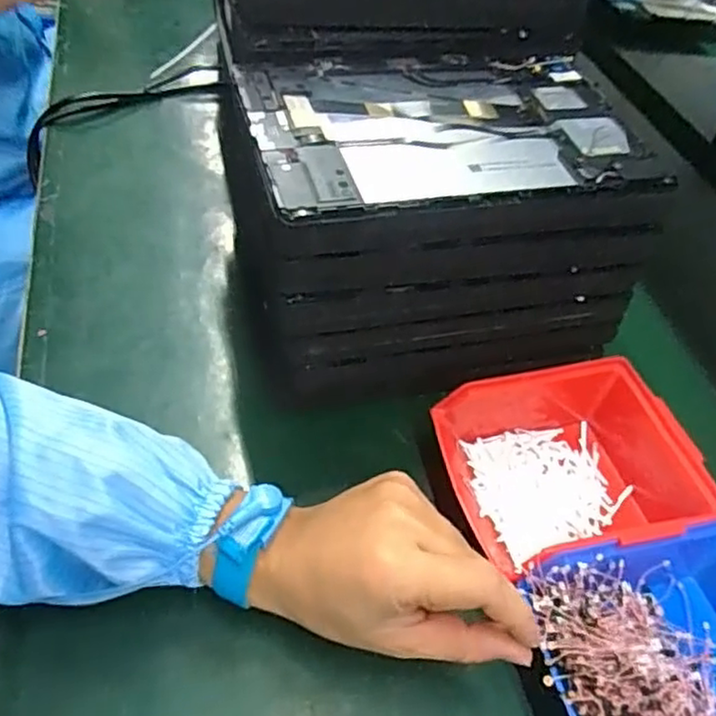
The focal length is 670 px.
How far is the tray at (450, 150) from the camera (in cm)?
41.4
